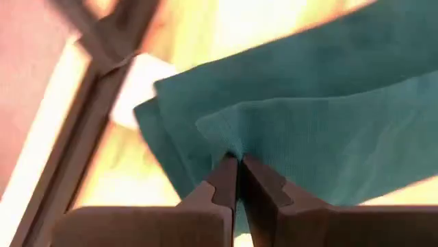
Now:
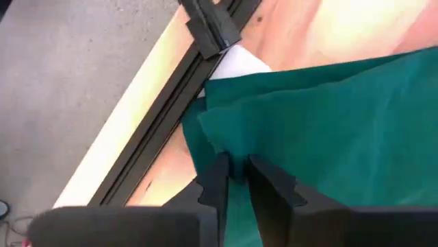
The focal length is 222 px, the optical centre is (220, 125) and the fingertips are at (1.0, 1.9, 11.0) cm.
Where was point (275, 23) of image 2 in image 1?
[177, 26]
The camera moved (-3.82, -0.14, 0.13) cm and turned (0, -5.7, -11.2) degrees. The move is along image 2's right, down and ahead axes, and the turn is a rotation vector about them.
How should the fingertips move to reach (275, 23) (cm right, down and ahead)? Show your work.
Same point in image 1: (177, 26)
Lens distortion: small
Corrected for the turn = (177, 26) rotated by (0, 5.7, 11.2) degrees = (219, 23)
Disparity in x = 219 − 275 = -56 px
Pixels from centre = 219 − 220 = -1 px
Depth = (focal length × move right − pixels from centre × move ahead) / disparity = (222 × (-3.82) − (-1) × 0.13) / (-56) = (-848.04 − (-0.13)) / (-56) = -847.91 / (-56) = 15.1 cm
Right of the camera = (x − centre x) × depth / focal length = (275 − 220) × 15.1 / 222 = 3.7 cm
Down from the camera = (y − centre y) × depth / focal length = (23 − 125) × 15.1 / 222 = -6.9 cm
From the fingertips = (right, down, depth) − fingertips = (3.7, -6.9, 15.1) − (1.0, 1.9, 11.0) = (2.7, -8.8, 4.1) cm
Would the fingertips close on that exact spot? no
